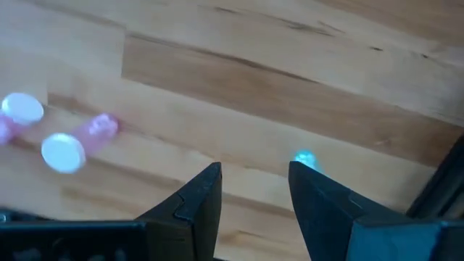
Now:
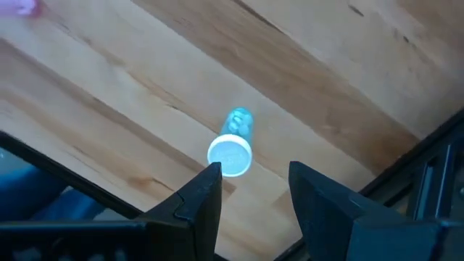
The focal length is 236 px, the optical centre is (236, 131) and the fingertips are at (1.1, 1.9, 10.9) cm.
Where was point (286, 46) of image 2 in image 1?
[327, 92]
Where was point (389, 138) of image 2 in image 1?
[437, 134]
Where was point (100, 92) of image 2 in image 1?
[177, 174]
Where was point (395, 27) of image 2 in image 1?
[412, 50]
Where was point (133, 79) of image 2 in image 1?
[205, 156]
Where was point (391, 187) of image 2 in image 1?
[452, 181]
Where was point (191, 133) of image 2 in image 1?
[265, 183]
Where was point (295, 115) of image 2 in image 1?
[349, 142]
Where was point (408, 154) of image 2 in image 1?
[457, 143]
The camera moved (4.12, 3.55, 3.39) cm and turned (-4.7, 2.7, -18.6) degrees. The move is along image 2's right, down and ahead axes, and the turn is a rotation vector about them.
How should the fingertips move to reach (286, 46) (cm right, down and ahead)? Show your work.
Match in image 1: (327, 92)
Lens distortion: small
Without the rotation = (327, 92) rotated by (4.7, -2.7, 18.6) degrees = (326, 102)
Shift in y = 102 - 46 = 56 px
Pixels from centre = 102 - 131 = -29 px
Depth = (focal length · move down - pixels from centre · move ahead) / shift = (236 · 3.55 - (-29) · 3.39) / 56 = (837.8 - (-98.31)) / 56 = 936.11 / 56 = 16.7 cm
Right of the camera = (x - centre x) · depth / focal length = (286 - 236) · 16.7 / 236 = 3.5 cm
Down from the camera = (y - centre y) · depth / focal length = (46 - 131) · 16.7 / 236 = -6.0 cm
Offset = (right, down, depth) - fingertips = (3.5, -6.0, 16.7) - (1.1, 1.9, 10.9) = (2.4, -7.9, 5.8) cm
Is that point where the fingertips would close? no
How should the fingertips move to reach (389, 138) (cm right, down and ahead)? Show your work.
Match in image 1: (437, 134)
Lens distortion: small
Without the rotation = (437, 134) rotated by (4.7, -2.7, 18.6) degrees = (409, 175)
Shift in y = 175 - 138 = 37 px
Pixels from centre = 175 - 131 = 44 px
Depth = (focal length · move down - pixels from centre · move ahead) / shift = (236 · 3.55 - 44 · 3.39) / 37 = (837.8 - 149.16) / 37 = 688.64 / 37 = 18.6 cm
Right of the camera = (x - centre x) · depth / focal length = (389 - 236) · 18.6 / 236 = 12.1 cm
Down from the camera = (y - centre y) · depth / focal length = (138 - 131) · 18.6 / 236 = 0.6 cm
Offset = (right, down, depth) - fingertips = (12.1, 0.6, 18.6) - (1.1, 1.9, 10.9) = (11.0, -1.3, 7.7) cm
Is that point where the fingertips would close? no
